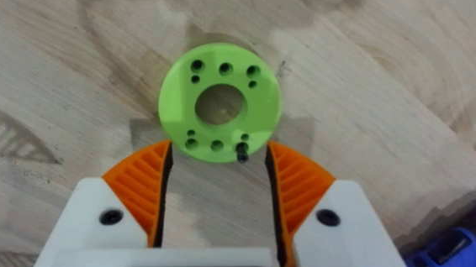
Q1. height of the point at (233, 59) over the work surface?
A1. 1.9 centimetres

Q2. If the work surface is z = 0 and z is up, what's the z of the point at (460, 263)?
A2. 4.2 centimetres

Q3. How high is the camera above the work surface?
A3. 22.1 centimetres

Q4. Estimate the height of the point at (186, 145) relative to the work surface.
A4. 1.6 centimetres

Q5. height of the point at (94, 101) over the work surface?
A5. 0.0 centimetres

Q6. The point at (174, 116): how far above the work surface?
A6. 1.8 centimetres

